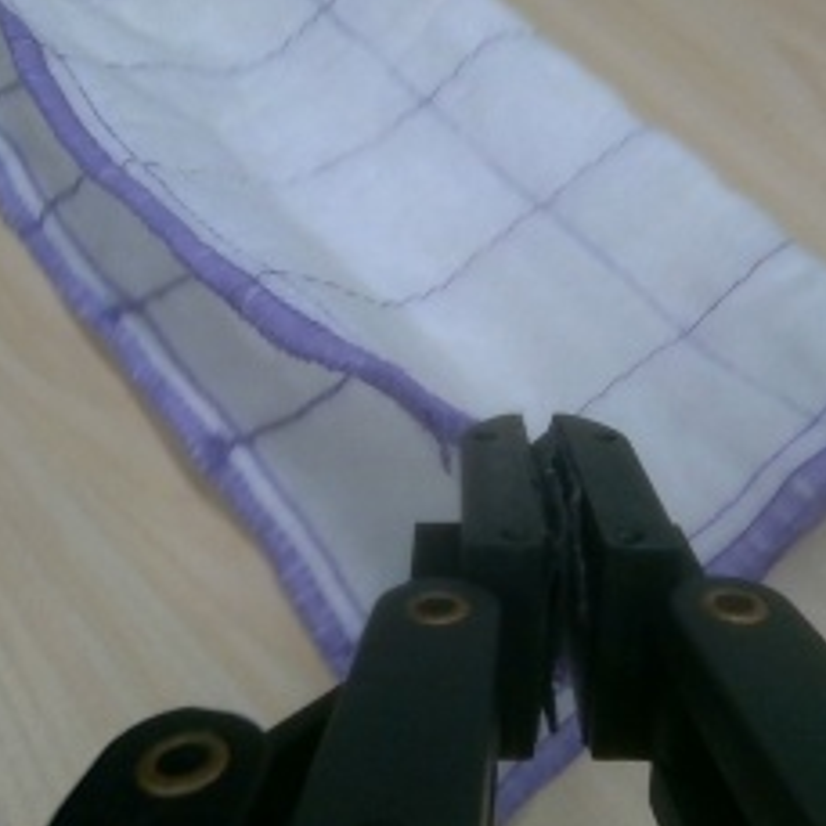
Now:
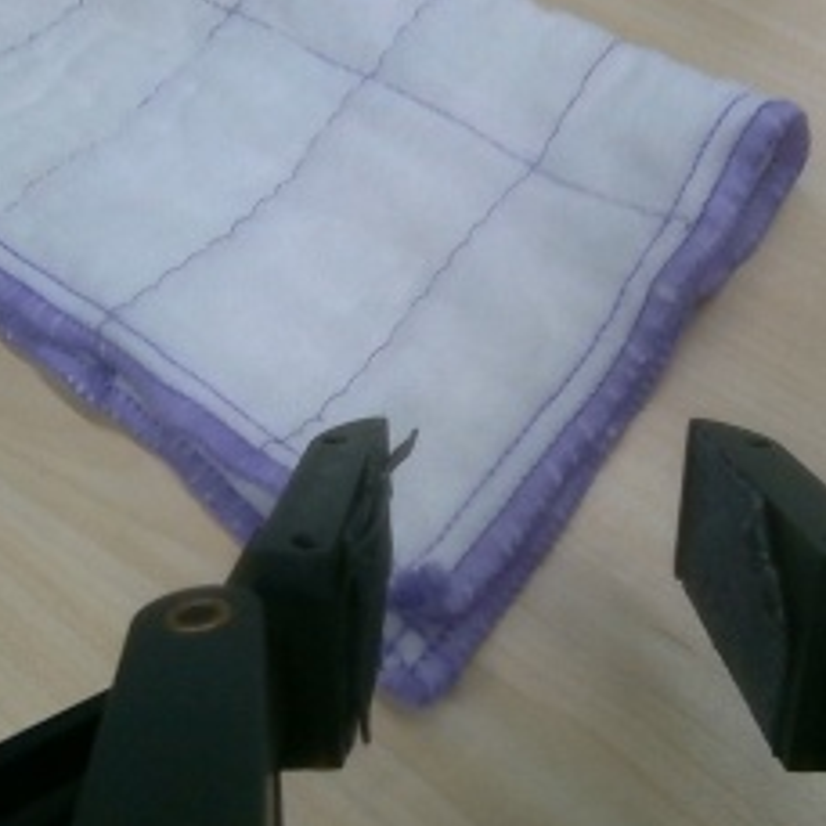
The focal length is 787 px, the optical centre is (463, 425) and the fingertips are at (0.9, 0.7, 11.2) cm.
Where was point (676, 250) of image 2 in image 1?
[819, 452]
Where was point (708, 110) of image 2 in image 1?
out of view
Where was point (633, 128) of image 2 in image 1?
[795, 327]
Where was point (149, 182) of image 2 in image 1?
[315, 235]
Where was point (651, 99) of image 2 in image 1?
[817, 307]
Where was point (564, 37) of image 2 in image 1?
[741, 223]
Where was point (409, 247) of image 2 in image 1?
[546, 385]
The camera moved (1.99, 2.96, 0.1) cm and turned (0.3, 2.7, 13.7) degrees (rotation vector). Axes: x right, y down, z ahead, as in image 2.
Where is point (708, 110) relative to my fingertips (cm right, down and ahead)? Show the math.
Match in image 1: out of view, so can't triangulate
Depth: about 16.0 cm
Right of the camera = (x - centre x) * depth / focal length = (708 - 463) * 16.0 / 787 = 5.0 cm
Down from the camera = (y - centre y) * depth / focal length = (110 - 425) * 16.0 / 787 = -6.4 cm
From the fingertips = (right, down, depth) - fingertips = (5.0, -6.4, 16.0) - (0.9, 0.7, 11.2) = (4.1, -7.1, 4.8) cm
Between the fingers? no
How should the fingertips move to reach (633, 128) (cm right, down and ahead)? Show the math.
Match in image 1: (795, 327)
Lens distortion: small
Corrected for the turn = (795, 327) rotated by (-0.3, -2.7, -13.7) degrees = (721, 263)
Shift in y = 263 - 128 = 135 px
Pixels from centre = 263 - 425 = -162 px
Depth = (focal length * move down - pixels from centre * move ahead) / shift = (787 * 2.96 - (-162) * 0.1) / 135 = (2329.52 - (-16.2)) / 135 = 2345.72 / 135 = 17.4 cm
Right of the camera = (x - centre x) * depth / focal length = (633 - 463) * 17.4 / 787 = 3.8 cm
Down from the camera = (y - centre y) * depth / focal length = (128 - 425) * 17.4 / 787 = -6.6 cm
From the fingertips = (right, down, depth) - fingertips = (3.8, -6.6, 17.4) - (0.9, 0.7, 11.2) = (2.9, -7.3, 6.2) cm
Between the fingers? no
